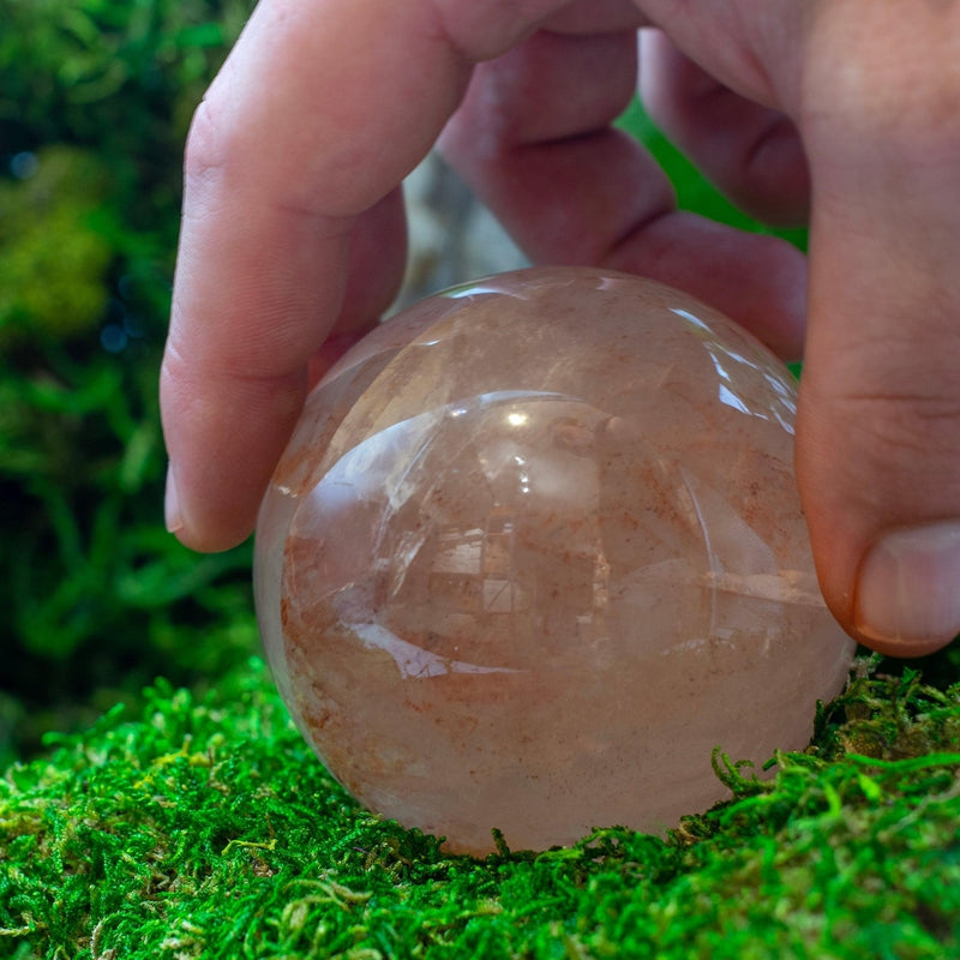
How wide is the crystal sphere, for grasping purposes?
(1) 6.9 centimetres
(2) 4.1 centimetres
1
